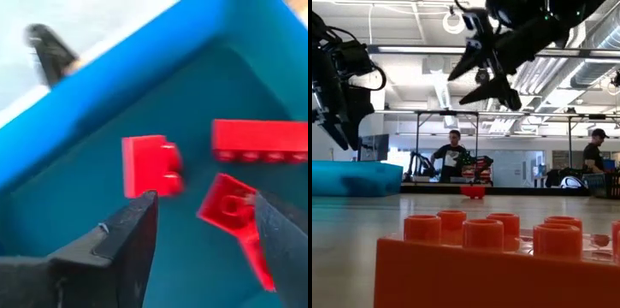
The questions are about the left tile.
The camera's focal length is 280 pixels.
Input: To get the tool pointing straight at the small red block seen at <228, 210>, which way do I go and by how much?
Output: Right 0.018 m and down 0.039 m.
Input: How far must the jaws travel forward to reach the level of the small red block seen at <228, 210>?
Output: ~0.062 m.
